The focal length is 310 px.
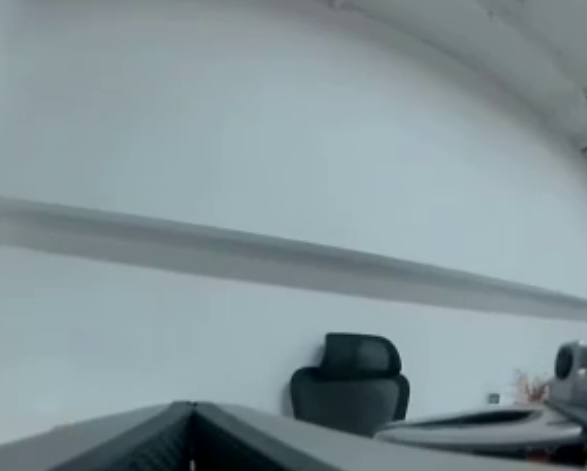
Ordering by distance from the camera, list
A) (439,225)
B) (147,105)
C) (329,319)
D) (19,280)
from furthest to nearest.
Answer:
(439,225), (329,319), (147,105), (19,280)

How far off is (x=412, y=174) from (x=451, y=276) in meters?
0.543

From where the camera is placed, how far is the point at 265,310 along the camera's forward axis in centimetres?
118.3

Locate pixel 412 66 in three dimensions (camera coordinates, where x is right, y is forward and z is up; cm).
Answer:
(74.9, 177.5, 99.3)

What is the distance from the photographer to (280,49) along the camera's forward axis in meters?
1.391

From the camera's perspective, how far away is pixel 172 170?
1013mm

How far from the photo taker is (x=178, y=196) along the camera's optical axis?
3.269 ft

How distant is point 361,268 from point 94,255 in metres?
1.127

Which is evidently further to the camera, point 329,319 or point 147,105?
point 329,319

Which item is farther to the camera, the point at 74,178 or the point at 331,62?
the point at 331,62

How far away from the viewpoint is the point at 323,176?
1257mm

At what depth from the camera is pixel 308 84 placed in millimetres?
1383

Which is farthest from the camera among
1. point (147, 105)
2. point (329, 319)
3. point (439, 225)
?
point (439, 225)

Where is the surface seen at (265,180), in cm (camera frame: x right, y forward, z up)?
(-9.8, 114.8, 20.6)

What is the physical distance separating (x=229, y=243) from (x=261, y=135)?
1.473 feet

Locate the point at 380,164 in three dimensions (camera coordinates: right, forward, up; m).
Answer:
(0.389, 1.404, 0.314)

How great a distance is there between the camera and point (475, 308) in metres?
1.685

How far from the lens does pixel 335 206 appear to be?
1240 millimetres

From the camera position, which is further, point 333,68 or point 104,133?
point 333,68

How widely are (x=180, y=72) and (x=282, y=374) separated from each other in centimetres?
129.4

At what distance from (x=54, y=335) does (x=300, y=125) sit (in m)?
1.277

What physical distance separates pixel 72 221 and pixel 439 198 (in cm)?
162.5

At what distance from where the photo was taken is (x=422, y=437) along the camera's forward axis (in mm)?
125
